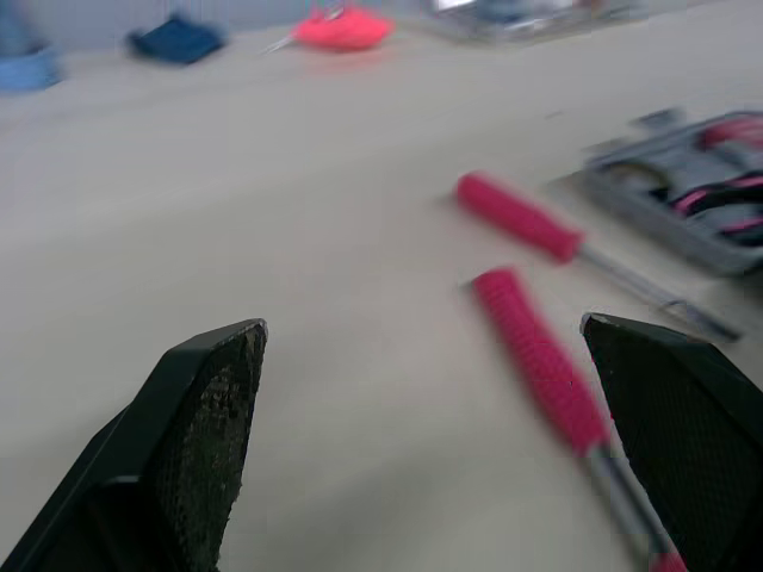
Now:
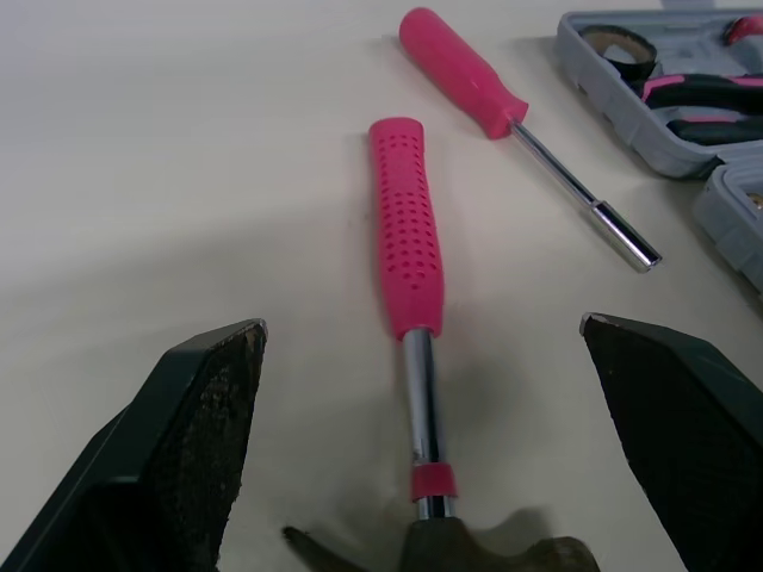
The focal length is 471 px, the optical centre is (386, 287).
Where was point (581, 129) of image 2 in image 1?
[636, 247]
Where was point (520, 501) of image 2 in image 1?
out of view
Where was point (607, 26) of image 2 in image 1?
[618, 162]
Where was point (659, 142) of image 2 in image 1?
[713, 249]
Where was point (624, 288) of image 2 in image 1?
hidden
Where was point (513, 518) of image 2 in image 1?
out of view
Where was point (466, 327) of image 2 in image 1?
hidden
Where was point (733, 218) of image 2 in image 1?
out of view
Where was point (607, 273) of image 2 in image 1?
hidden
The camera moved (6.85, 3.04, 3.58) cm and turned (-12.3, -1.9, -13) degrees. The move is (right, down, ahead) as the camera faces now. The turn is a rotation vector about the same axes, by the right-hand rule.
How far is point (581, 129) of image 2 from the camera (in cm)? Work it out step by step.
In image 1: (636, 247)
Lens distortion: small
Corrected for the turn = (636, 247) rotated by (12.3, 1.9, 13) degrees = (679, 204)
Shift in x = 679 − 581 = 98 px
Pixels from centre = 679 − 386 = 293 px
Depth = (focal length × move right − pixels from centre × move ahead) / shift = (471 × 6.85 − 293 × 3.58) / 98 = (3226.35 − 1048.94) / 98 = 2177.41 / 98 = 22.2 cm
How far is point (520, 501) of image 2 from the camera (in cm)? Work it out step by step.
In image 1: out of view, so can't triangulate
Depth by eye ≈ 12.1 cm
